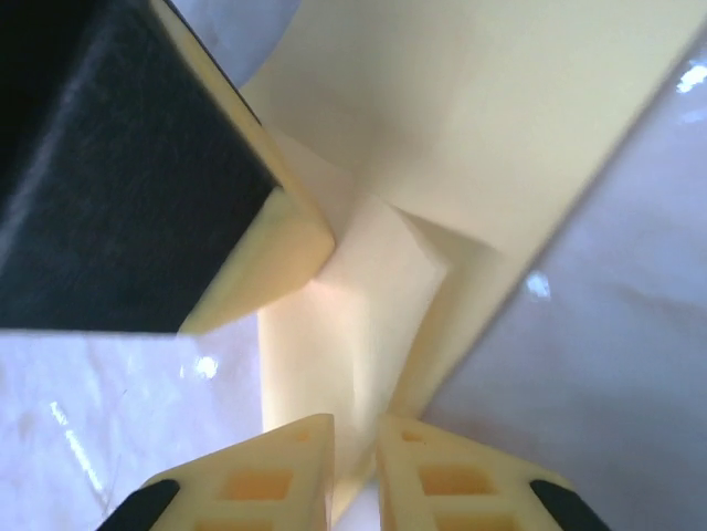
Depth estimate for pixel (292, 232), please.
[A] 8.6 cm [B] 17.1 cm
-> [A] 8.6 cm
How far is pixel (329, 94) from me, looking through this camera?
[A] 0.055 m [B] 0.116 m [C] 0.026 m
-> [B] 0.116 m
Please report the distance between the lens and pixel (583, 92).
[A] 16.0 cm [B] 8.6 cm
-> [B] 8.6 cm
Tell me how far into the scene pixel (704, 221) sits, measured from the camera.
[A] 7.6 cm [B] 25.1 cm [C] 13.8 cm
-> [A] 7.6 cm
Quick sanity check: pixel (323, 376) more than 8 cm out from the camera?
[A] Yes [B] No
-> [A] Yes
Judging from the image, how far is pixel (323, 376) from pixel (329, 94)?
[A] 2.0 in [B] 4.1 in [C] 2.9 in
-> [C] 2.9 in
